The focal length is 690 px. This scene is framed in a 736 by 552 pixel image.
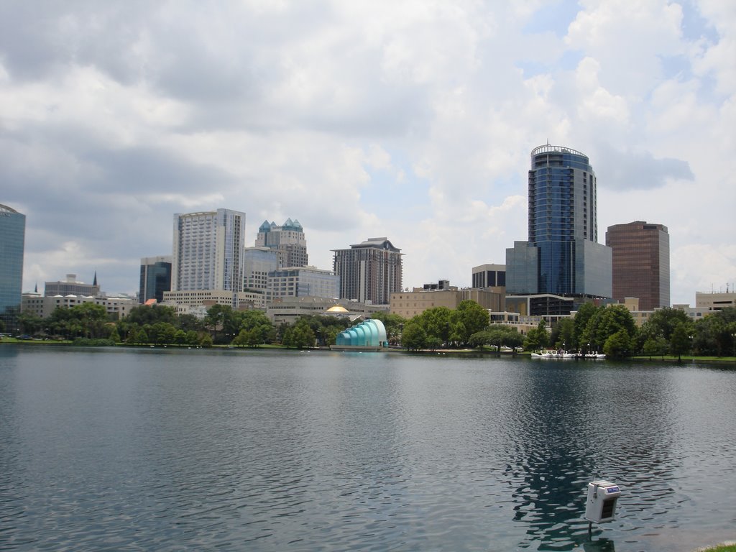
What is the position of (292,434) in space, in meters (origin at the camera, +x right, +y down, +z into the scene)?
(-5.20, 10.98, 47.59)

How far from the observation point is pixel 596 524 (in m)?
27.6

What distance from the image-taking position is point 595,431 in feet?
165

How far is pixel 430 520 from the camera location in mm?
28172

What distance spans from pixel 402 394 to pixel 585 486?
4290cm

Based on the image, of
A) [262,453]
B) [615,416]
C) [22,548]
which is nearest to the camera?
[22,548]

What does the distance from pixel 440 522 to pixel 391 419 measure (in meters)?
27.6

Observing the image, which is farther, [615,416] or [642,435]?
[615,416]

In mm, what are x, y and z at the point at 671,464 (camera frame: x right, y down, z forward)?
(17233, 10707, 39000)

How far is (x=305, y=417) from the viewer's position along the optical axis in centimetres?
5622

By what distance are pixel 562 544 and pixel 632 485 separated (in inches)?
405

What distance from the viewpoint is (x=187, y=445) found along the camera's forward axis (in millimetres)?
42562

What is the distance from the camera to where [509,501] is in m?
31.2

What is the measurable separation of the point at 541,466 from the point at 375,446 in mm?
10486

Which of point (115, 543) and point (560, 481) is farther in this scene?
point (560, 481)

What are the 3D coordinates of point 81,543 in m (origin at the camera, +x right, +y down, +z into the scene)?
(-10.41, 9.70, 24.97)

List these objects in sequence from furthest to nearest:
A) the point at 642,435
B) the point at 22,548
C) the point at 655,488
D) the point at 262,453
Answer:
the point at 642,435 → the point at 262,453 → the point at 655,488 → the point at 22,548

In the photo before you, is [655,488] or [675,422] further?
[675,422]

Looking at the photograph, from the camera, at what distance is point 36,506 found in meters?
29.4

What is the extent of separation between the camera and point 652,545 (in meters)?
25.5

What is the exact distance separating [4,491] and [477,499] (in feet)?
71.1

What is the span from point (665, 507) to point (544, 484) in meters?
5.99

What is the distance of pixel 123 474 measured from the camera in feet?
115
